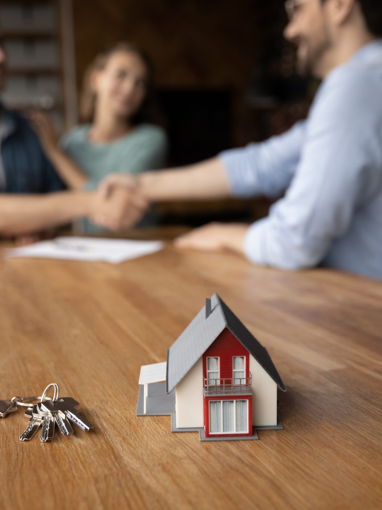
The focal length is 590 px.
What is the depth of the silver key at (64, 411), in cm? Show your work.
Edge pixels: (40, 404), (92, 427)
True size ≈ 5.5 cm
Apparent size = √((92 - 40)² + (427 - 404)²) = 57 px
Distance from the camera = focal length × true size / apparent size = 590 × 5.5 / 57 = 56.9 cm
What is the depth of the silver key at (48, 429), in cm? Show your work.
Edge pixels: (50, 414), (46, 442)
True size ≈ 2.5 cm
Apparent size = √((50 - 46)² + (442 - 414)²) = 28 px
Distance from the camera = focal length × true size / apparent size = 590 × 2.5 / 28 = 52.7 cm
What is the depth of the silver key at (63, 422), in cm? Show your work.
Edge pixels: (57, 411), (68, 434)
True size ≈ 2.3 cm
Apparent size = √((68 - 57)² + (434 - 411)²) = 25 px
Distance from the camera = focal length × true size / apparent size = 590 × 2.3 / 25 = 54.3 cm
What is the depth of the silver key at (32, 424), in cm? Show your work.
Edge pixels: (36, 403), (28, 440)
True size ≈ 3.4 cm
Apparent size = √((36 - 28)² + (440 - 403)²) = 38 px
Distance from the camera = focal length × true size / apparent size = 590 × 3.4 / 38 = 52.8 cm
